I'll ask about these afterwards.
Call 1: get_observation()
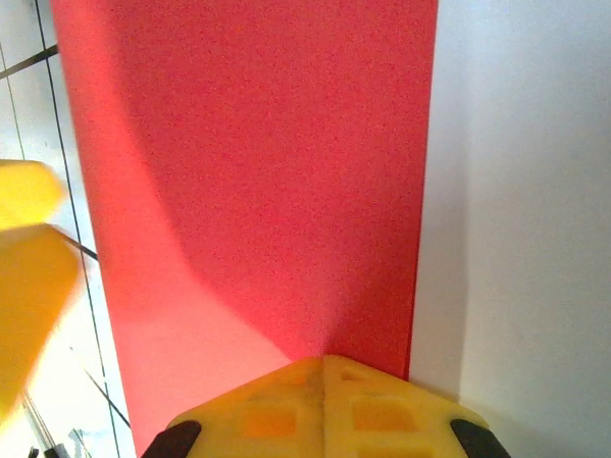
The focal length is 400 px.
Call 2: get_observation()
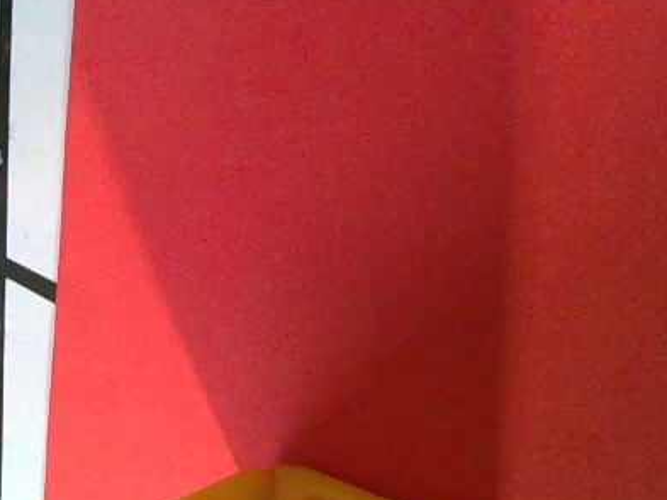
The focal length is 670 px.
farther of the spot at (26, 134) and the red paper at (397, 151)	spot at (26, 134)
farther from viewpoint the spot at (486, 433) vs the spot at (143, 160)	spot at (143, 160)
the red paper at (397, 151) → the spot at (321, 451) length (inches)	1.6
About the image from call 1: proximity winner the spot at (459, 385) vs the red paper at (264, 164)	spot at (459, 385)
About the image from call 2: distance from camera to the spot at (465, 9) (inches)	2.8
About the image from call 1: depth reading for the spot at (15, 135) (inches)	11.3
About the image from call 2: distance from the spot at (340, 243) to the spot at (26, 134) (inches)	2.5
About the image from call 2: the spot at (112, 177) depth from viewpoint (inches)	4.0
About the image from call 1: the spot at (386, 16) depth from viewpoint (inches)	2.6
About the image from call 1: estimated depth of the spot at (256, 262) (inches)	4.1
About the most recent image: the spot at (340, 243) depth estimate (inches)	3.2
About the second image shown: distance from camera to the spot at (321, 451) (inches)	3.5
